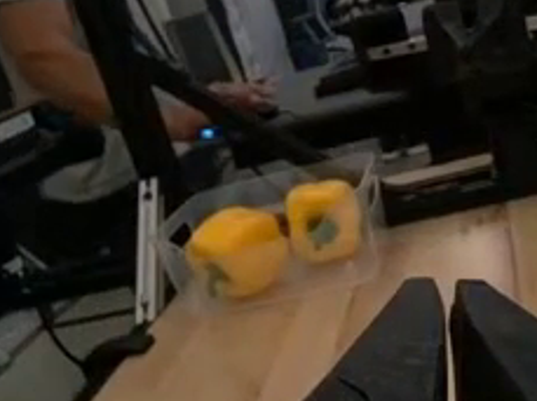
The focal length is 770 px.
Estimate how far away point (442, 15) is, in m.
0.543
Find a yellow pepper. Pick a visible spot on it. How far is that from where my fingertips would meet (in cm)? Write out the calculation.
Where the fingertips would meet: pixel (452, 311), depth: about 10.9 cm
Yellow pepper: pixel (235, 249), depth: about 65.2 cm
Ahead = object depth - fingertip depth = 65.2 - 10.9 = 54.3 cm
Right of the fingertips: about -13.3 cm
Down from the fingertips: about 4.0 cm
Total distance = sqrt(ahead^2 + right^2 + down^2) = sqrt(54.3^2 + (-13.3)^2 + 4.0^2) = 56.0 cm
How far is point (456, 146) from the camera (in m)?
1.103
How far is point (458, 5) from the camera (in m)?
0.544
